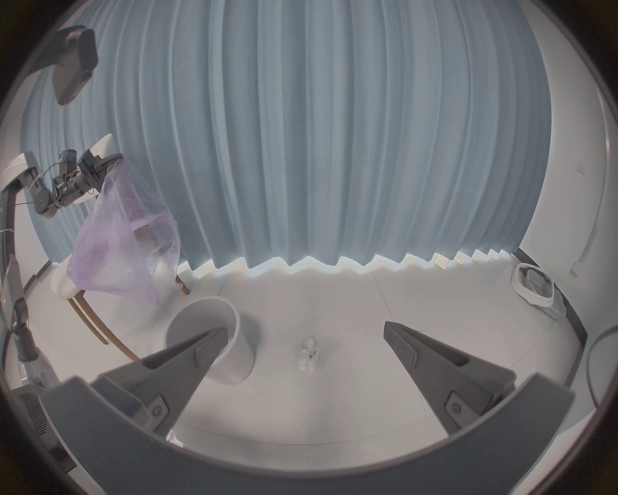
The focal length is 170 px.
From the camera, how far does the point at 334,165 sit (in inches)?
22.25

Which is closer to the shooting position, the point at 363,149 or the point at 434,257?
the point at 363,149

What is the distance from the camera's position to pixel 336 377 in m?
0.436

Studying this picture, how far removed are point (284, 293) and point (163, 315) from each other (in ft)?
1.978

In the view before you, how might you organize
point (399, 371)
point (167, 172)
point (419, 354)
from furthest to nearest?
point (167, 172)
point (399, 371)
point (419, 354)

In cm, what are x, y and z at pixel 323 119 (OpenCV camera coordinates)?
(5.4, -45.9, 50.1)

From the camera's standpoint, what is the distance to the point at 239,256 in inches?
34.92

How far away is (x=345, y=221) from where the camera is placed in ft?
2.396

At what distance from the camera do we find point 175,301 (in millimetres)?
665

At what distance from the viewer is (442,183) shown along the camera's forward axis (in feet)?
1.923

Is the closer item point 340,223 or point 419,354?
point 419,354

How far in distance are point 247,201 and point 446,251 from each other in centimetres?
108.3

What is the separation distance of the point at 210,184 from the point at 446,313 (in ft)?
3.863

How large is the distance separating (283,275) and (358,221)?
0.446 m

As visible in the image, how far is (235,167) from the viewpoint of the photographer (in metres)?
0.559

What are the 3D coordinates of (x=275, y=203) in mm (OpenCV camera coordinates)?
(-144, -197, 708)

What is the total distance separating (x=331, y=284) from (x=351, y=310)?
164 millimetres

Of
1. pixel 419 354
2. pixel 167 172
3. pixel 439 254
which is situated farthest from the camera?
pixel 439 254

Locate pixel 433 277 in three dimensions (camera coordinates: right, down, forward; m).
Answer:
(0.679, 0.157, 0.755)

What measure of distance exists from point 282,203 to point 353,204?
0.305 meters

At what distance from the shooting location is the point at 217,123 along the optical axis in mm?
457

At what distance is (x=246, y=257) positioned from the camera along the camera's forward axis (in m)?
0.778

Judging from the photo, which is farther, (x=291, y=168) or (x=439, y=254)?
(x=439, y=254)
